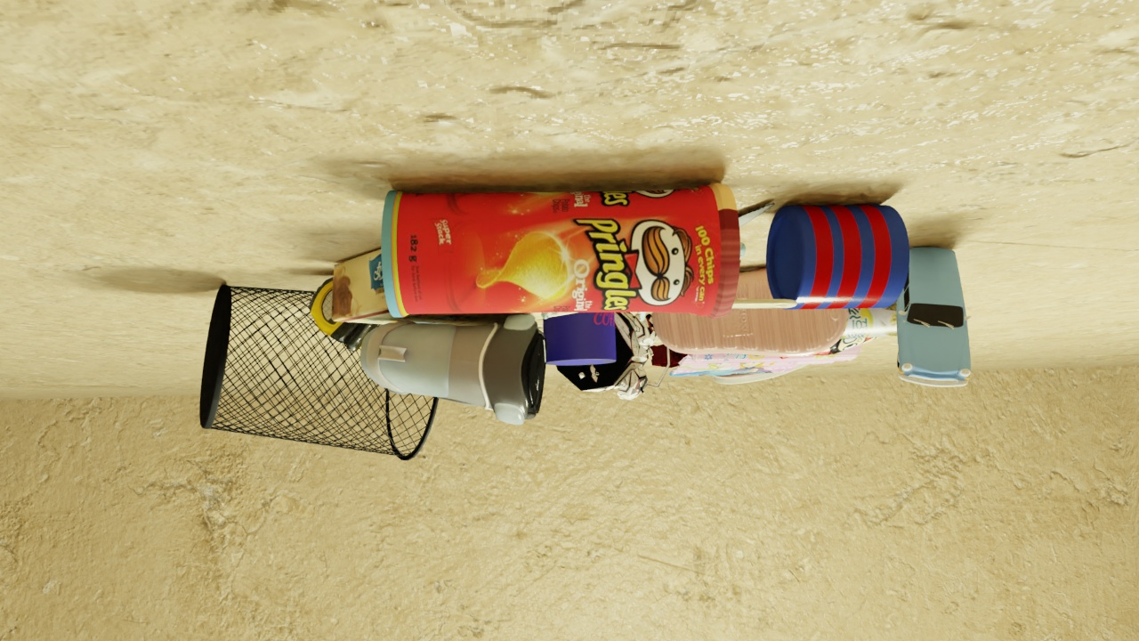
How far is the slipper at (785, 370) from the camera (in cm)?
117.3
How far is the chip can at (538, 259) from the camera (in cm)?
52.3
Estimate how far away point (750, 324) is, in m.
0.82
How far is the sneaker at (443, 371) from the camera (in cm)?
76.3
